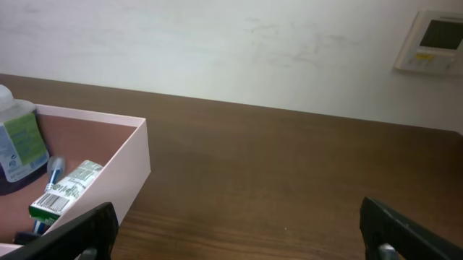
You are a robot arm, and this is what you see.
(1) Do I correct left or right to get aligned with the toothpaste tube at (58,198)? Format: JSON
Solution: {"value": "left"}
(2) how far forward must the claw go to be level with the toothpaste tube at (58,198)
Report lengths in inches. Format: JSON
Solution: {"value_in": 5}
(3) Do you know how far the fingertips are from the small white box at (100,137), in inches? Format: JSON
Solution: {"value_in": 12}
